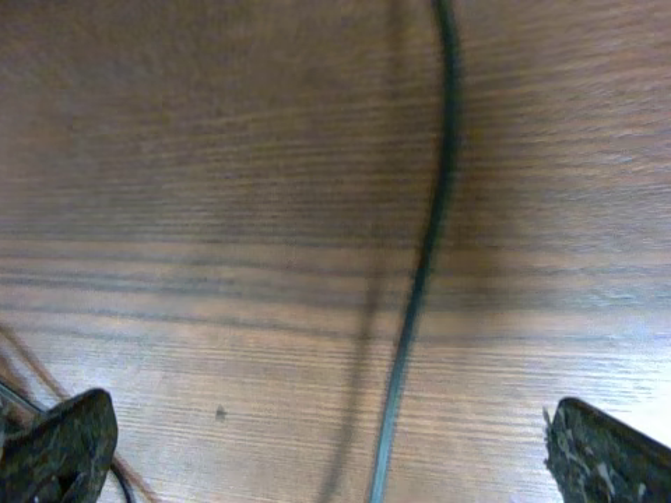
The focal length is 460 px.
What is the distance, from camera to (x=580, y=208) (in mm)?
115

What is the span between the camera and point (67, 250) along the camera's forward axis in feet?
0.54

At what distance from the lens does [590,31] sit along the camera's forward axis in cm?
10.8

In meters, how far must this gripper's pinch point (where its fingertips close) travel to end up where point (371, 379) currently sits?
0.04

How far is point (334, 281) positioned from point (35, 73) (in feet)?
0.42

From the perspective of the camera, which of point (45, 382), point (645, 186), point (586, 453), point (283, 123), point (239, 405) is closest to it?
point (586, 453)

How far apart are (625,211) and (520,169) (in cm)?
2.7

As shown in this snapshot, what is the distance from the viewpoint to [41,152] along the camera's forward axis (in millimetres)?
162

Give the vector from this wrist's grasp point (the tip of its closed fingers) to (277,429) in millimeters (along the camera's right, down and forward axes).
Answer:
(-19, 25, 57)

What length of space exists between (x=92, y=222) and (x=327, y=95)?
95 millimetres

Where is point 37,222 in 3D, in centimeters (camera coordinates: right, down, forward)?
(-11.1, -1.1, 16.7)

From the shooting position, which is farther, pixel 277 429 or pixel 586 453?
pixel 277 429

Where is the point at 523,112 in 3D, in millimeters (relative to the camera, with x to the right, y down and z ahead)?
(48, -35, 115)

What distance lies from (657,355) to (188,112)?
149 mm

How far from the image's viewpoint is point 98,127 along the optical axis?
0.501 feet

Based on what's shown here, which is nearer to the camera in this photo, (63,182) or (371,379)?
(371,379)

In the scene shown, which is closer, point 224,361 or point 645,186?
point 645,186

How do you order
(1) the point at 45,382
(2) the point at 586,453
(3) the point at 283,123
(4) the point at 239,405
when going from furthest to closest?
(1) the point at 45,382, (4) the point at 239,405, (3) the point at 283,123, (2) the point at 586,453

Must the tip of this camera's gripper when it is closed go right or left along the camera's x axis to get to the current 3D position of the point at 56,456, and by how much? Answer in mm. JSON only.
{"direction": "left", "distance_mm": 47}

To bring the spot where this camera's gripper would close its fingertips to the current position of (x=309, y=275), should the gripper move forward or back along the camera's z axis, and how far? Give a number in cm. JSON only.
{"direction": "forward", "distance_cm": 4.4}

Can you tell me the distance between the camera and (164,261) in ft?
0.50

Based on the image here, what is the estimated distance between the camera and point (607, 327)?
0.384ft

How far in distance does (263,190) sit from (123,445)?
11.5 centimetres

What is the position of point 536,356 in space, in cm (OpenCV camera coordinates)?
(5.5, 2.9, 12.3)

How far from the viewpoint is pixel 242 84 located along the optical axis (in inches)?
5.33

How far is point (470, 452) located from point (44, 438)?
110 mm

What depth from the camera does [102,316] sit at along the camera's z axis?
165 millimetres
